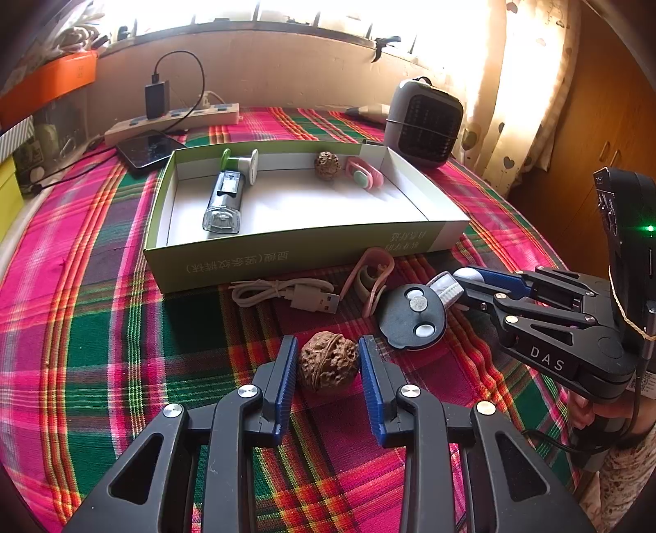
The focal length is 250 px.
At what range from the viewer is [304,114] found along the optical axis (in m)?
0.46

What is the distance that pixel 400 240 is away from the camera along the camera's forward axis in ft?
0.58

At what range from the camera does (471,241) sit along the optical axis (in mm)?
238

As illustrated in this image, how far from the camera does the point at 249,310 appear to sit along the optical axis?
0.455ft

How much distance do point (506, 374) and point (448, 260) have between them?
0.365 feet

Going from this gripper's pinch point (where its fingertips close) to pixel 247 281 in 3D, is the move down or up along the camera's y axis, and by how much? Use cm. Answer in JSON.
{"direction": "up", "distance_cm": 3.3}

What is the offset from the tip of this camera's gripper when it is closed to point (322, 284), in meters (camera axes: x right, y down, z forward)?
(-0.003, -0.032, 0.013)

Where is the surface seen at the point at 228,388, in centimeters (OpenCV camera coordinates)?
(-4.8, 5.4, 10.8)

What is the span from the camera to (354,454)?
0.10m

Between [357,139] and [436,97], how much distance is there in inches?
6.37

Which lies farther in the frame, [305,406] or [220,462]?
[305,406]

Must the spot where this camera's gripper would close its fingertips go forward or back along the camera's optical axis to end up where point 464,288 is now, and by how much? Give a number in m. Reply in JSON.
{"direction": "forward", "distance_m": 0.026}

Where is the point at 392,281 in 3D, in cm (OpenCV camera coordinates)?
(4.6, 0.2, 17.6)

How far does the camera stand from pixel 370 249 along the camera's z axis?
165 mm

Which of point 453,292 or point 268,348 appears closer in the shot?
point 268,348

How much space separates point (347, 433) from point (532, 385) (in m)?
0.15

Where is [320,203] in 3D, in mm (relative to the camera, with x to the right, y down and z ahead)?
(-6, -68, 220)

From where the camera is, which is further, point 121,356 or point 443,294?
point 443,294

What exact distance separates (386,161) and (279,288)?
0.745 ft

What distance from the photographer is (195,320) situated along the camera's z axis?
12.7 centimetres

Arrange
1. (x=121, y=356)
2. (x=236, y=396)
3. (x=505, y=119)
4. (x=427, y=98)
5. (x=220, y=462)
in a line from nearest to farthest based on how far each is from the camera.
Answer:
(x=220, y=462) → (x=236, y=396) → (x=121, y=356) → (x=427, y=98) → (x=505, y=119)

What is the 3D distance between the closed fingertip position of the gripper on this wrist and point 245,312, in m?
0.05

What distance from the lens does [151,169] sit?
8.58 inches

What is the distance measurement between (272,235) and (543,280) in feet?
0.61

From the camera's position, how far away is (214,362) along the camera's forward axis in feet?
0.38

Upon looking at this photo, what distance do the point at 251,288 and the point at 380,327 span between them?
7.7 cm

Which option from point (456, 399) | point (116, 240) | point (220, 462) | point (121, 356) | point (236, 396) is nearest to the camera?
point (220, 462)
